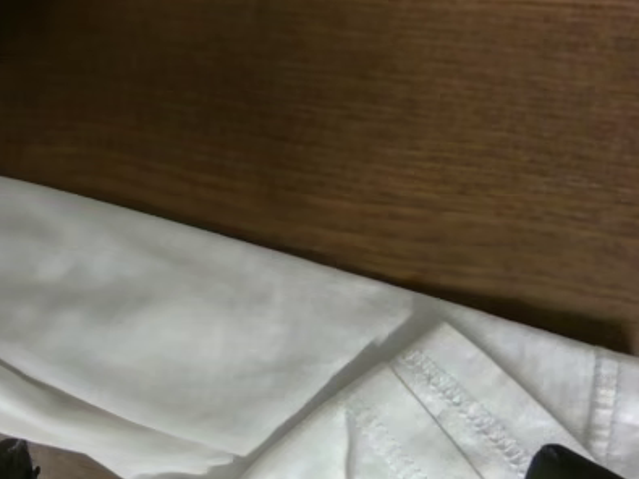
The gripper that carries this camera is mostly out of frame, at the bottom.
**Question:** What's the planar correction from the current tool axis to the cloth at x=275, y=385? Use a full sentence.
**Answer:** The alignment correction needed for the cloth at x=275, y=385 in the gripper's frame is 0.2 cm left and 4.7 cm down.

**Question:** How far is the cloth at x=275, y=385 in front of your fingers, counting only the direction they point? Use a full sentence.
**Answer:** The along-axis distance from the fingertips to the cloth at x=275, y=385 works out to 8.9 cm.

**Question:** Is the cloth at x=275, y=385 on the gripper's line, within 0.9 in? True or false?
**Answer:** False.

